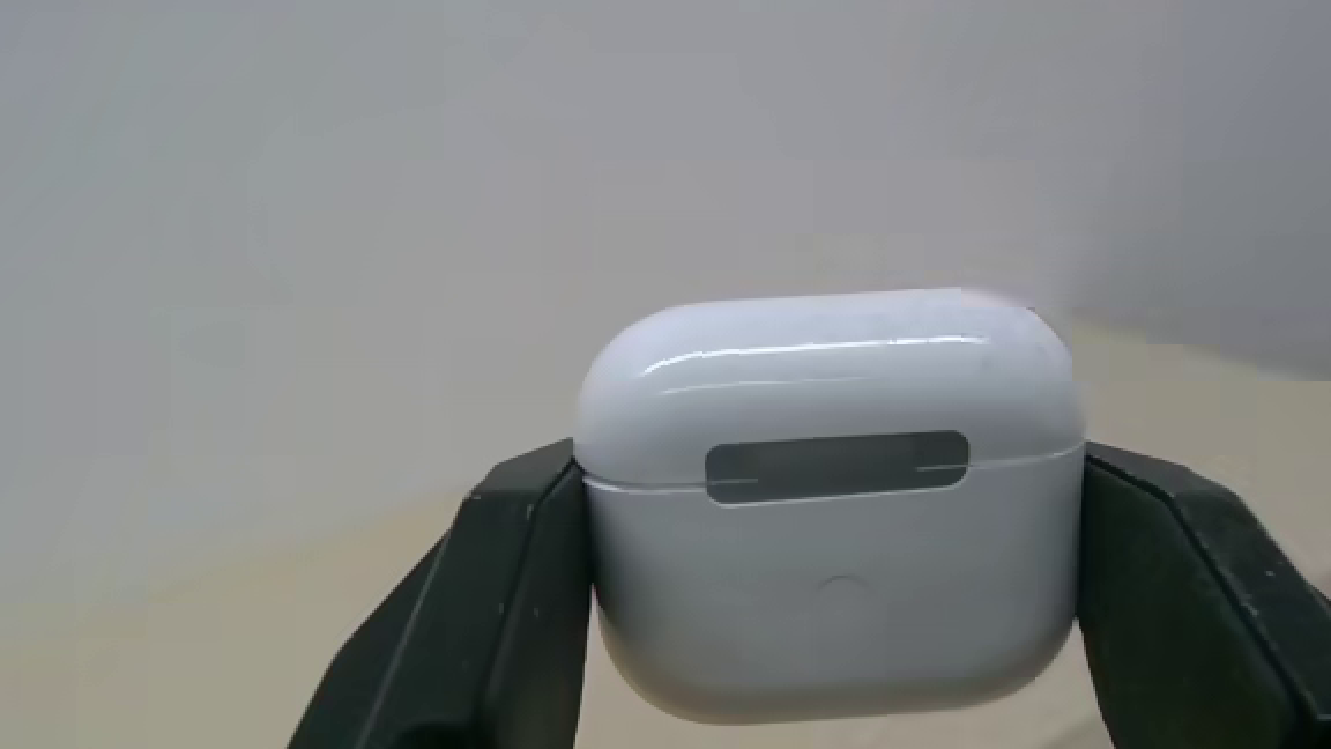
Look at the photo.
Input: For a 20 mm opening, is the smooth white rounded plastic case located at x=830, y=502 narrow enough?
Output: No
